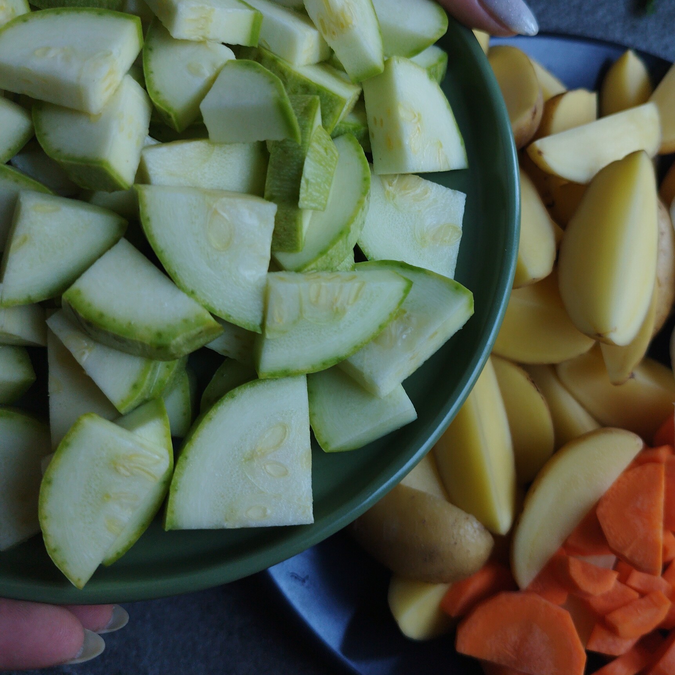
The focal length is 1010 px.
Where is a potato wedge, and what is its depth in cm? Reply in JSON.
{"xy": [566, 494], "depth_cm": 37.7}
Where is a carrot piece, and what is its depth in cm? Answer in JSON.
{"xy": [524, 637], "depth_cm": 37.3}
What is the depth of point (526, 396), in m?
0.386
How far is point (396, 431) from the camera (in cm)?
28.8
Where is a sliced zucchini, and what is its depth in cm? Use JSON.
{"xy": [96, 494], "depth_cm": 25.7}
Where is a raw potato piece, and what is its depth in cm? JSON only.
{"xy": [479, 456], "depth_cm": 36.5}
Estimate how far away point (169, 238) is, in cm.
25.8
